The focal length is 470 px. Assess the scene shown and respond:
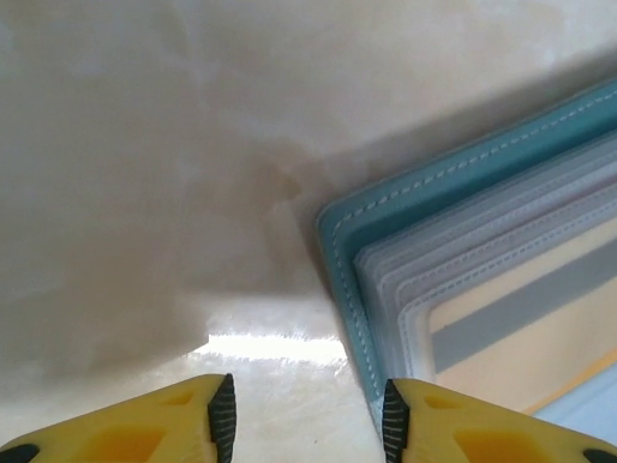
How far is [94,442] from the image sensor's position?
0.224ft

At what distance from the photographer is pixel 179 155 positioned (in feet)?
0.299

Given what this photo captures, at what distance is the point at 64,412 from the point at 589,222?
0.404 feet

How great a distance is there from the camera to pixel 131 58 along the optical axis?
83 millimetres

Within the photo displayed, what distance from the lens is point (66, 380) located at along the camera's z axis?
0.317 ft

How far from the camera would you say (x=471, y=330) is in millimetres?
106

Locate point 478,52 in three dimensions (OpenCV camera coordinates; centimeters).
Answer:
(3.9, -4.1, 10.8)

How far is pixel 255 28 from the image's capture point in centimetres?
8.9

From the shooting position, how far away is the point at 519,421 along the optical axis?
72mm

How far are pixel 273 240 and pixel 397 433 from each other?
4.6 centimetres

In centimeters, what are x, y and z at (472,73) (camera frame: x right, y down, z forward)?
(3.8, -3.7, 10.9)

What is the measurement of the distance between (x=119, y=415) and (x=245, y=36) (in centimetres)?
6.9

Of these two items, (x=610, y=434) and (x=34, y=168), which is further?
(x=610, y=434)

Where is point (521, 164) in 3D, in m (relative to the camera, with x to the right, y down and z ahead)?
(0.051, -0.016, 0.113)

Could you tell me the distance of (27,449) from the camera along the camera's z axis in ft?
0.207

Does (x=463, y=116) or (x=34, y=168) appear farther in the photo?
(x=463, y=116)

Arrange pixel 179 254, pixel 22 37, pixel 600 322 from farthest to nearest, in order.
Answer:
pixel 600 322
pixel 179 254
pixel 22 37

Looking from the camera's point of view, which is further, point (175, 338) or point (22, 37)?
point (175, 338)

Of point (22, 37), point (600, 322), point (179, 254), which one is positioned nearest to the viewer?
point (22, 37)

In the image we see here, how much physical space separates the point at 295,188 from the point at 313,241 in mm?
13

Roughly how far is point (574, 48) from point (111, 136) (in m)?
0.111

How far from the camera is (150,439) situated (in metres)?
0.071

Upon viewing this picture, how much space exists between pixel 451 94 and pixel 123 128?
72 millimetres
